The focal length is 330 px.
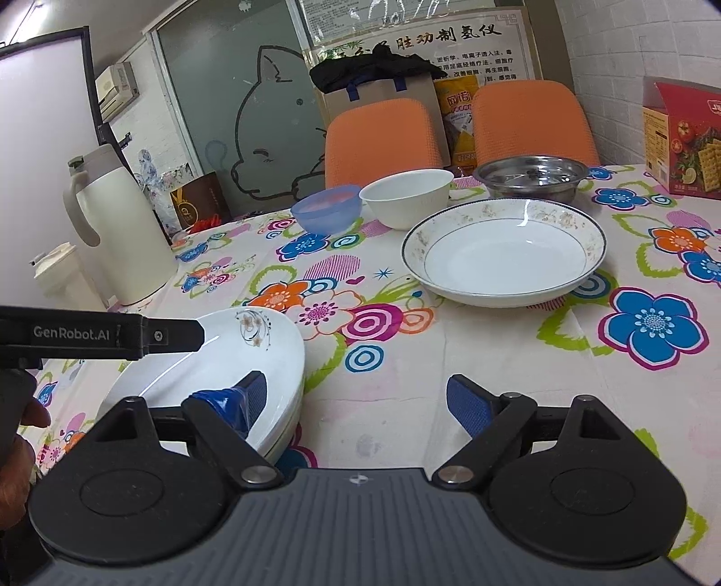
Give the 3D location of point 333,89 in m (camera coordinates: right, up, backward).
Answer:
(-0.104, 0.771, -1.099)

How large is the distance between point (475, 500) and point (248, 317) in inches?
8.91

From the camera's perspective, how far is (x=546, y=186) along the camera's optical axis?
0.29 metres

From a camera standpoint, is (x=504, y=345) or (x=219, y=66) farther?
(x=219, y=66)

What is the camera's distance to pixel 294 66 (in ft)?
4.09

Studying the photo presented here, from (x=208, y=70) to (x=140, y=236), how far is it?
1457mm

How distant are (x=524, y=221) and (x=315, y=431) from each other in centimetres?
26.9

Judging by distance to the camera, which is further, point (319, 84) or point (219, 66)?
point (219, 66)

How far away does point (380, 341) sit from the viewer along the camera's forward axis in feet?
0.77

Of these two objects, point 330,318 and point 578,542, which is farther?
point 330,318

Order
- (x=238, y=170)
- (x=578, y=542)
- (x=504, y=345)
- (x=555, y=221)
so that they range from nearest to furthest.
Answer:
(x=578, y=542) < (x=504, y=345) < (x=555, y=221) < (x=238, y=170)

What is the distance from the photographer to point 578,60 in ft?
2.69

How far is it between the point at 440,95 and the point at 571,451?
1337 mm

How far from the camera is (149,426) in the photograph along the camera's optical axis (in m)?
0.07

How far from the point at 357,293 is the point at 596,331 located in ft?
0.65

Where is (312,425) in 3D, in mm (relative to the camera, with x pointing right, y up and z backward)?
(-29, -77, -187)

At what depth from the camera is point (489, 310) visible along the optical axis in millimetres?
230

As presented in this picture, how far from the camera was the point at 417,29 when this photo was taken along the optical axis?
40.23 inches

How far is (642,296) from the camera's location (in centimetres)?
18.5

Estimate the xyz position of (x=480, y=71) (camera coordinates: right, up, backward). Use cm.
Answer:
(47.5, 88.9, -106.5)

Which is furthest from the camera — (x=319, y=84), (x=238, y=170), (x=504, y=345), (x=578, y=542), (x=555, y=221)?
(x=238, y=170)

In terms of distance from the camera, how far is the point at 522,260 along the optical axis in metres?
0.27

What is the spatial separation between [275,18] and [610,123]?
1427 mm
